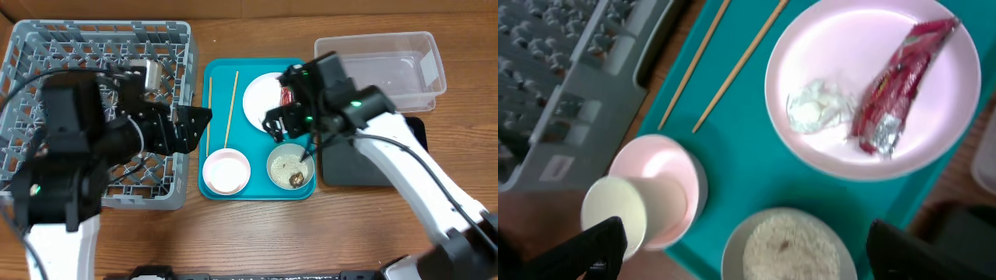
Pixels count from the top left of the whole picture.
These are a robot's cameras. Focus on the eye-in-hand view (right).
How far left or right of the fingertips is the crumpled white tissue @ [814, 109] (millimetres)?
64 millimetres right

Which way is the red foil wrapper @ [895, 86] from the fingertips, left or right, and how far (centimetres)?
13.6 centimetres right

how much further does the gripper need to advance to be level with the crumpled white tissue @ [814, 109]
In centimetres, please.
15.4 centimetres

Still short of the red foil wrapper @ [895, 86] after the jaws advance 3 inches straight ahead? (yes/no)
Yes

